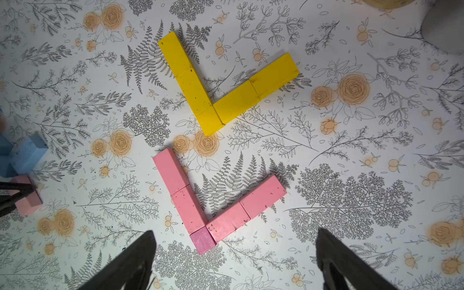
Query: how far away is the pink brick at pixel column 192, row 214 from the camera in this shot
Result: 24.1 cm
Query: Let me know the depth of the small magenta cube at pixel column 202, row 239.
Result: 23.8 cm
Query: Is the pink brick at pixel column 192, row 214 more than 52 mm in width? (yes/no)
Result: no
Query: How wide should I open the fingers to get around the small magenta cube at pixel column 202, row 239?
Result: 2.9 cm
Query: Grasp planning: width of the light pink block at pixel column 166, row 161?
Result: 3.3 cm
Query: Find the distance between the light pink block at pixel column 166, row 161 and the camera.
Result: 24.6 cm
